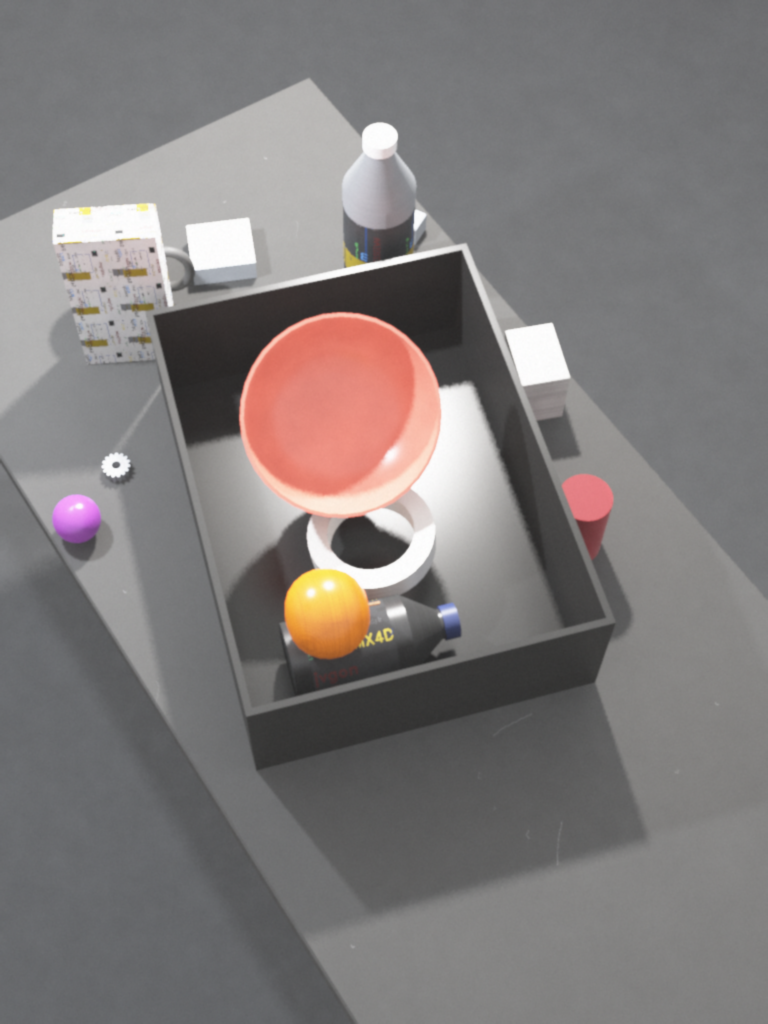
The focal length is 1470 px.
Please report the distance between the lens and the bowl at (341,415).
Answer:
4.2 ft
What is the distance between the camera and the ball at (76,519)?
Answer:
4.3 ft
How far does the camera sit from the box at (222,251)?
Answer:
4.8 ft
What's the camera depth reading for the gear at (116,463)?
Answer:
4.5 ft
Estimate depth: the spot at (506,526).
Answer:
4.4 ft
Does the spot at (470,466) or the spot at (512,288) sit farther from the camera?
Answer:
the spot at (512,288)
Which of the spot at (270,70) and the spot at (438,718) is at the greater distance from the camera?
Answer:
the spot at (270,70)
